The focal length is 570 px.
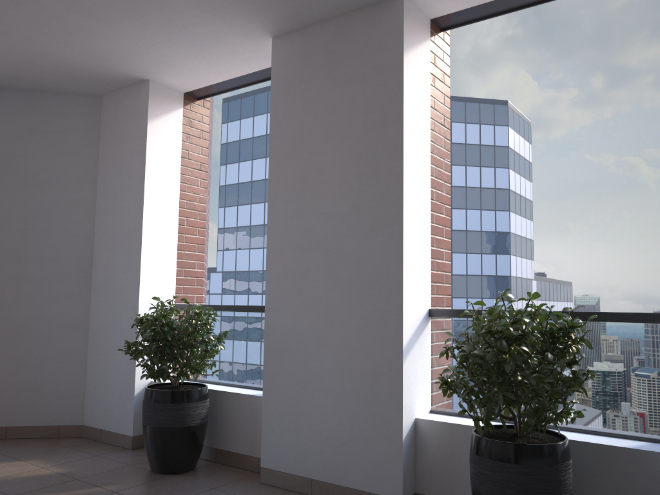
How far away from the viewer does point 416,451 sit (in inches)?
124

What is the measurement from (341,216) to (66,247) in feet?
8.85

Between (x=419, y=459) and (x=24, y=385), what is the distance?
335 centimetres

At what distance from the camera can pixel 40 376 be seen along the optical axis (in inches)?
184

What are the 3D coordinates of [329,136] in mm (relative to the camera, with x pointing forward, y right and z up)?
(3507, -6, 678)

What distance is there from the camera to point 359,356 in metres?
3.24

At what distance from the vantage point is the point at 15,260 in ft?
15.5

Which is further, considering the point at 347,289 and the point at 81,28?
the point at 81,28

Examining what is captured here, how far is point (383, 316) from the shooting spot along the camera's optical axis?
3.18m

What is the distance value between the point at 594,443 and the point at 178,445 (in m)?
2.47

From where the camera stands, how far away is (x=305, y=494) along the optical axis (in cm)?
337

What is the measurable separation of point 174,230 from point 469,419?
2822 millimetres

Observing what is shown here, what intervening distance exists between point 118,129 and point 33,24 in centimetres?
119

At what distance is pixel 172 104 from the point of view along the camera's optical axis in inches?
188

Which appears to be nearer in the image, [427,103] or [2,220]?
[427,103]

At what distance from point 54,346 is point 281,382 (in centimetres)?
230

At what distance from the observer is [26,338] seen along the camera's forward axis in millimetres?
4695

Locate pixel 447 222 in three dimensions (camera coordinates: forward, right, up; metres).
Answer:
(3.65, 0.75, 0.16)

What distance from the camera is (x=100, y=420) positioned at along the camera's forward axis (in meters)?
4.58

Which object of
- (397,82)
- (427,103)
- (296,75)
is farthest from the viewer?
(296,75)

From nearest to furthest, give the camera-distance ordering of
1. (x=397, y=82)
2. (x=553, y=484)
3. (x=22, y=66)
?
1. (x=553, y=484)
2. (x=397, y=82)
3. (x=22, y=66)

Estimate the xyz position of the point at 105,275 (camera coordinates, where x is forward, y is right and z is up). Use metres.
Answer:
(4.72, -1.85, -0.23)

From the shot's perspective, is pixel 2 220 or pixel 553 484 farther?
pixel 2 220
